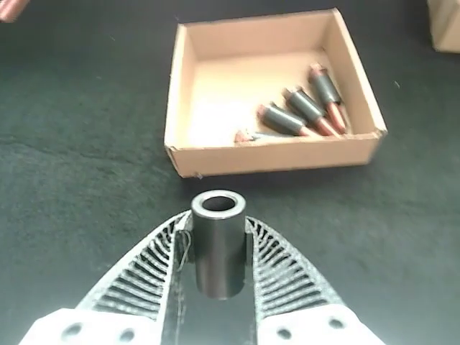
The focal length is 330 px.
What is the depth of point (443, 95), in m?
0.305
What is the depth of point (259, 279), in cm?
9.5
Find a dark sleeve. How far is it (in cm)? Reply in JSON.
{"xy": [218, 247], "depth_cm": 11.5}
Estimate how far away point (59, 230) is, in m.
0.277
